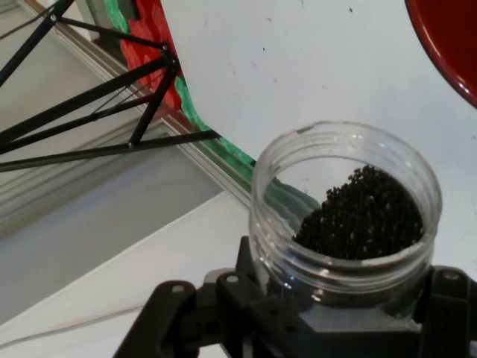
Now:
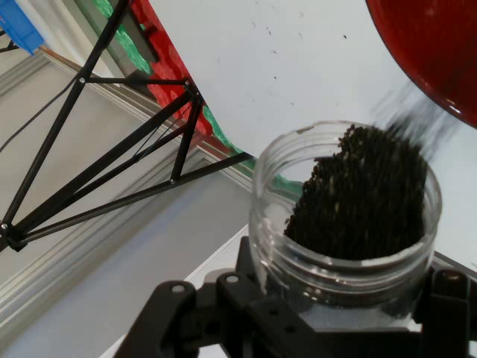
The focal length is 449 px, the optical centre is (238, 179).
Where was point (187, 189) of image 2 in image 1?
[142, 161]
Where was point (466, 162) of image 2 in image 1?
[447, 169]
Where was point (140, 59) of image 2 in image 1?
[119, 15]
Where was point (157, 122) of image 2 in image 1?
[123, 82]
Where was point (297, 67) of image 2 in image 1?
[292, 42]
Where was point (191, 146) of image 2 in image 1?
[154, 118]
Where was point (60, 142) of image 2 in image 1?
[13, 88]
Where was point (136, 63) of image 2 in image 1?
[114, 19]
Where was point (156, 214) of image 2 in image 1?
[104, 180]
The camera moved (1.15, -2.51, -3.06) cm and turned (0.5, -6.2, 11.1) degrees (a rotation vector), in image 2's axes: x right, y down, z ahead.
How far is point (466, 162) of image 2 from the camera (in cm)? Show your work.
Same point in image 1: (447, 169)
Lens distortion: small
With the camera's turn undone = (447, 169) rotated by (-0.5, 6.2, -11.1) degrees = (503, 125)
Shift in x = 503 - 466 = 37 px
Pixels from centre = 503 - 238 = 265 px
Depth = (focal length × move right - pixels from centre × move ahead) / shift = (449 × 1.15 - 265 × (-3.06)) / 37 = (516.35 - (-810.9)) / 37 = 1327.25 / 37 = 35.9 cm
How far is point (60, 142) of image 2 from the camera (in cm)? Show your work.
Same point in image 1: (13, 88)
Lens distortion: small
With the camera's turn undone = (13, 88) rotated by (-0.5, 6.2, -11.1) degrees = (59, 135)
Shift in y = 135 - 142 = -7 px, too small to triangulate
Estimated depth ≈ 161.9 cm
